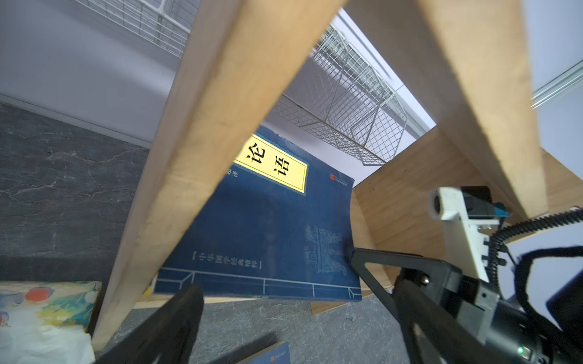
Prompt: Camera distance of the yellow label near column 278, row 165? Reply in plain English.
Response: About 19.8 cm from the camera.

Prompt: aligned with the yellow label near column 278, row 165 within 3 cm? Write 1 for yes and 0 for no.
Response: 1

